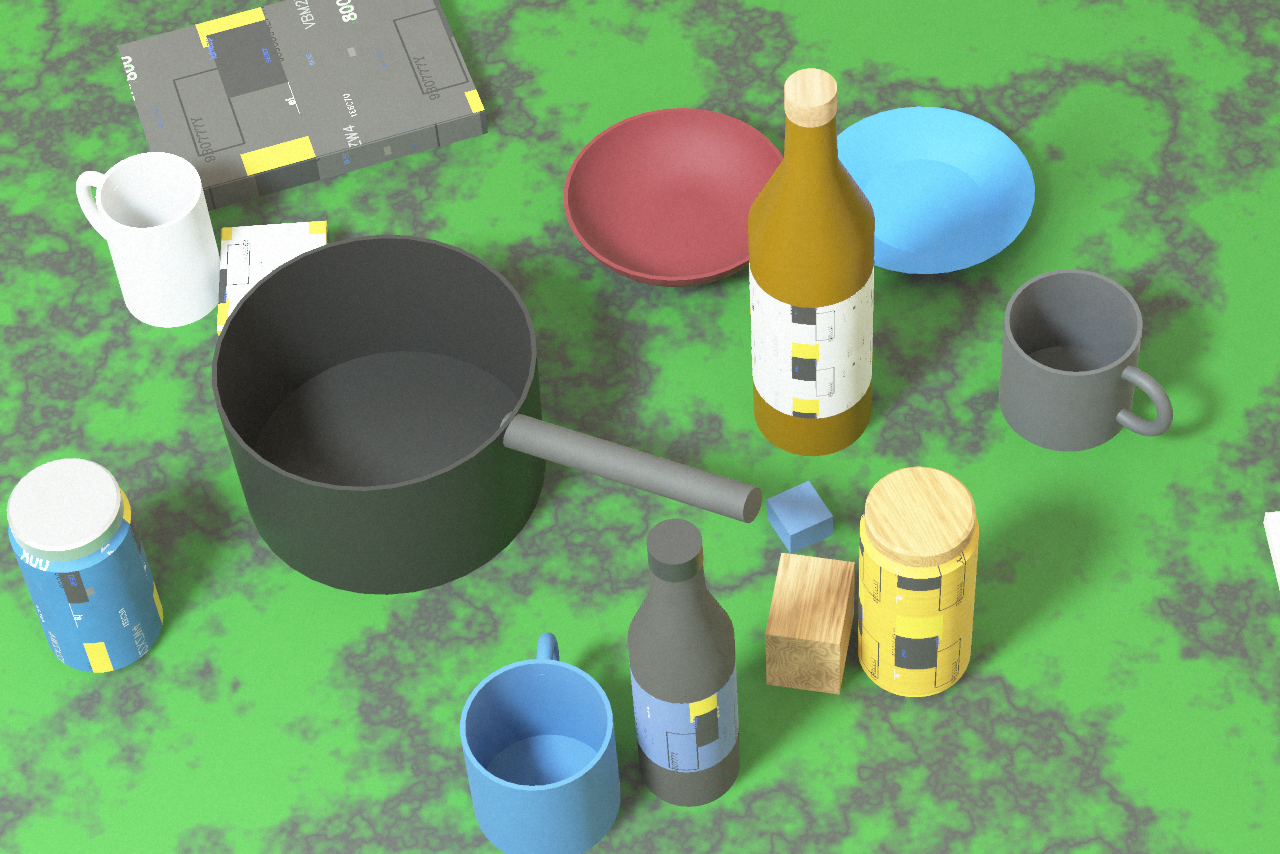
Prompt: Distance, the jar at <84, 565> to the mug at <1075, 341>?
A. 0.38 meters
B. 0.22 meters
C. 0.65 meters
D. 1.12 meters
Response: C.

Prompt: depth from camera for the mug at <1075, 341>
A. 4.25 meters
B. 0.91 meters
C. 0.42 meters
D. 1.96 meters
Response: D.

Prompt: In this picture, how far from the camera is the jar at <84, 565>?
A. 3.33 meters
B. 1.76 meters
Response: B.

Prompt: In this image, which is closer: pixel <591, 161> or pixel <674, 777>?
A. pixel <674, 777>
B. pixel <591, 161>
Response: A.

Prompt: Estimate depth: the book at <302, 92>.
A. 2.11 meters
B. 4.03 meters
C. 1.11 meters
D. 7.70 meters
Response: A.

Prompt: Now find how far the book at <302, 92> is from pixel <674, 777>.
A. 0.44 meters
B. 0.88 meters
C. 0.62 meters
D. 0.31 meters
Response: C.

